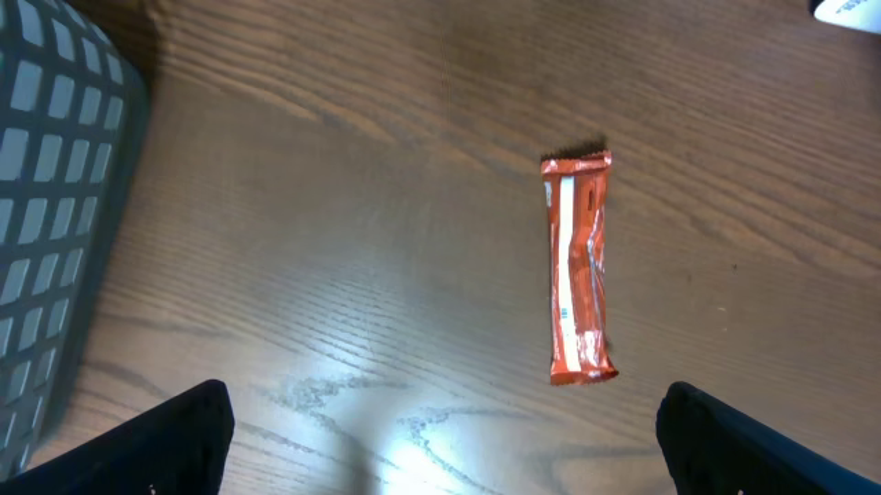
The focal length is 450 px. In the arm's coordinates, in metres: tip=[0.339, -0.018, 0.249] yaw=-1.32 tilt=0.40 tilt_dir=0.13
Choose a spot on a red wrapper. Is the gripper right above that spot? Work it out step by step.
Red wrapper: at (576, 178)
Going straight down, the gripper lands at: (425, 270)
Offset right in the image ≈ 0.115 m
Offset up in the image ≈ 0.073 m
Image right, in the arm's axes = (cos(yaw), sin(yaw)) = (cos(-1.32), sin(-1.32)) = (0.248, -0.969)
Image up, in the arm's axes = (-sin(yaw), cos(yaw)) = (0.969, 0.248)
Move = offset right × image right + offset up × image up = 0.115 × (0.248, -0.969) + 0.073 × (0.969, 0.248) = (0.099, -0.093) m
Target = tip + move = (0.339, -0.018) + (0.099, -0.093) = (0.438, -0.111) m
Distance to move = √(0.099² + (-0.093)²) = 0.136 m
Lined up (within 0.02 m)? 0.136 ≥ 0.02, so no
